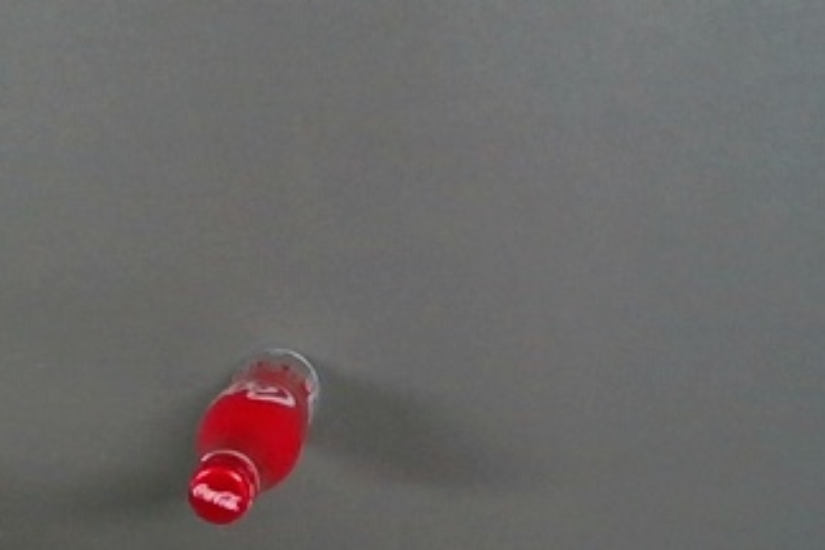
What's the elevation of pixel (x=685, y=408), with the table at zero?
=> 0.0 inches
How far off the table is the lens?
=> 23.5 inches
